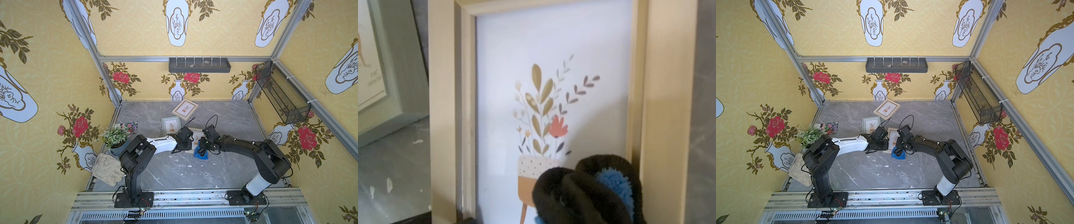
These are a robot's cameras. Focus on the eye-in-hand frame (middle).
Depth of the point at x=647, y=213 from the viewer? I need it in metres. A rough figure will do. 0.08 metres
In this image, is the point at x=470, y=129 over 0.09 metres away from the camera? yep
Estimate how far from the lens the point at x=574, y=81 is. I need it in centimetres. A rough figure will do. 11 centimetres
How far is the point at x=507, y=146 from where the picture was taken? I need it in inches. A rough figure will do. 5 inches
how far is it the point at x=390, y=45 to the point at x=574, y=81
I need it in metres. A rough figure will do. 0.13 metres
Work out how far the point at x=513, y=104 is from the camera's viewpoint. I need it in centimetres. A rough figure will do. 13 centimetres
